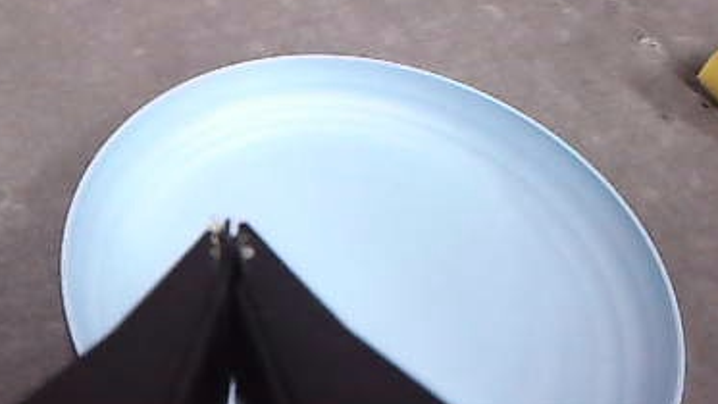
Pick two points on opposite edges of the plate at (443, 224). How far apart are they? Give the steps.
Actual size ≈ 20.0 cm
Opposite edges: (83, 181), (669, 281)
Size in pixels = sqrt((669 - 83)^2 + (281 - 181)^2) = 594 px
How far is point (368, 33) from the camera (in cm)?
42.6
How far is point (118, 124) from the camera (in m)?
0.363
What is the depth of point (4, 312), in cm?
29.0
